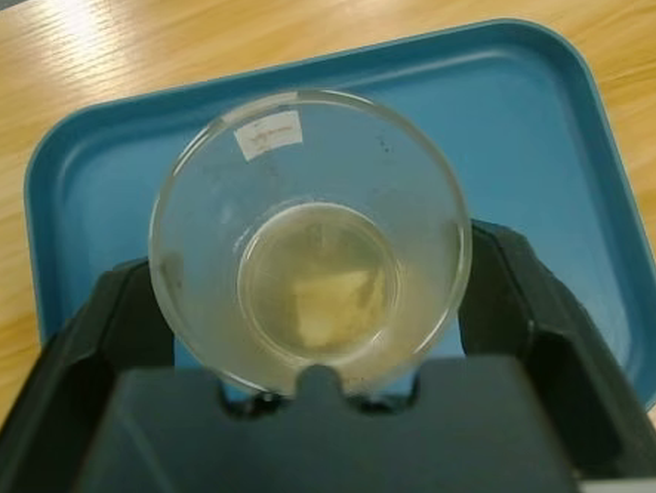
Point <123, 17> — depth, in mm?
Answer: 211 mm.
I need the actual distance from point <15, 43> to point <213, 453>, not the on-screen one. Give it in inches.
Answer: 9.5 in.
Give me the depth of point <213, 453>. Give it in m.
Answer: 0.048 m.
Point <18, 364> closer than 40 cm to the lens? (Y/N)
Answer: Y.
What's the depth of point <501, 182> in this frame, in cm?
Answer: 19.1 cm.
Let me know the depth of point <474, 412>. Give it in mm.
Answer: 52 mm.
